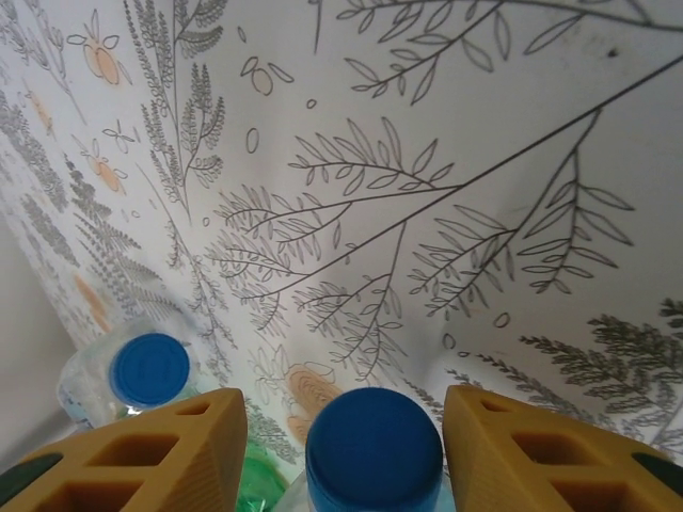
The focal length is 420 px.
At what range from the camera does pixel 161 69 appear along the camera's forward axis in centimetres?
11.1

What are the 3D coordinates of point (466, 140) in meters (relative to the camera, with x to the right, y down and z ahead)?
(0.021, -0.019, 0.070)

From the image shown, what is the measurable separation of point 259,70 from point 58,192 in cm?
19.5

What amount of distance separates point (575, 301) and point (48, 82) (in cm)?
19.0

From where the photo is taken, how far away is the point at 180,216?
151 mm

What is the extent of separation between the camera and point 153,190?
15.4 centimetres

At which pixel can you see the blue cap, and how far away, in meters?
[374,443], 0.087 meters

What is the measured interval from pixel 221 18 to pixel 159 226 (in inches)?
3.94

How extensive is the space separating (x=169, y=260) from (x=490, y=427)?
0.151 meters

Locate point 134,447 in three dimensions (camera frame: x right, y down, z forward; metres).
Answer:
(-0.036, 0.033, 0.072)

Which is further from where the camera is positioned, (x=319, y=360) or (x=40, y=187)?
(x=40, y=187)

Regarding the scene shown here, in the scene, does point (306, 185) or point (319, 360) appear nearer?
point (306, 185)

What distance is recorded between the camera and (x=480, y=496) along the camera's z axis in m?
0.072

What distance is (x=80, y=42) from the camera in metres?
0.129

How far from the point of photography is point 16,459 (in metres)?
0.706

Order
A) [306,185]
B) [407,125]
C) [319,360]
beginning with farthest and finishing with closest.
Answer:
1. [319,360]
2. [306,185]
3. [407,125]

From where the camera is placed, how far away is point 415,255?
0.091 m

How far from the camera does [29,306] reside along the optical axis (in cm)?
52.3
